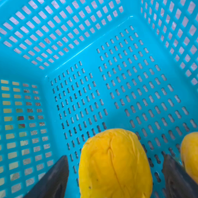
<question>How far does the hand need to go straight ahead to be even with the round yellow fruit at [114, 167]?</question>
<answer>6 mm.</answer>
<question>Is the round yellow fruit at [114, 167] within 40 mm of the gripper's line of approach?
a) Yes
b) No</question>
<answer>a</answer>
